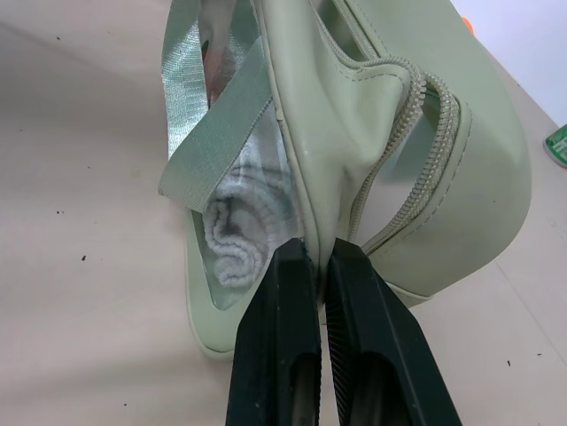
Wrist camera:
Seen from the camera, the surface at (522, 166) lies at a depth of 0.095m.
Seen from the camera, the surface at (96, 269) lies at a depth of 0.181m.
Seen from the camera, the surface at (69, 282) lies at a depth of 0.172m.
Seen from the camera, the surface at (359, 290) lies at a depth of 0.071m.
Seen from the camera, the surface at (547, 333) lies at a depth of 0.292m.
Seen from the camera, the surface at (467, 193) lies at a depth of 0.093m.
